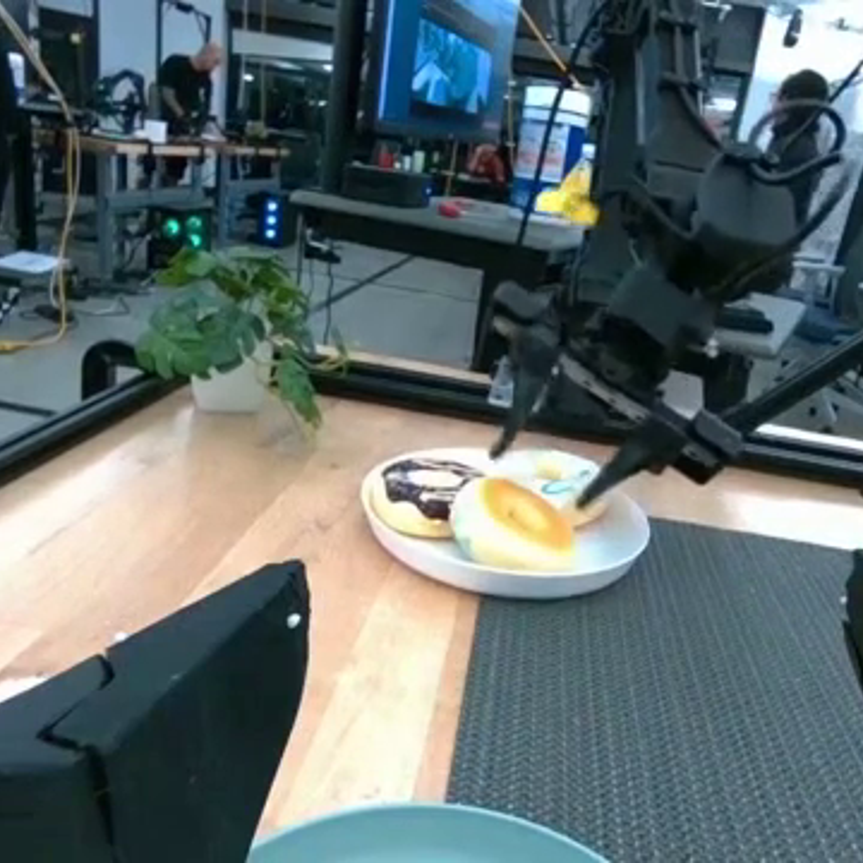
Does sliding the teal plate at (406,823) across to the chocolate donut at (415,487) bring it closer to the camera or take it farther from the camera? Farther
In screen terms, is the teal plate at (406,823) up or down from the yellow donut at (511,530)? Down
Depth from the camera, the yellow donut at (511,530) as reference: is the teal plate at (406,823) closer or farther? Closer
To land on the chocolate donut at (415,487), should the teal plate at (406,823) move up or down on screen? Up
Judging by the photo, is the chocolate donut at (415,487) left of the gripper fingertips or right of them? Left
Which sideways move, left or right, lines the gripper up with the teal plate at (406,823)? Left
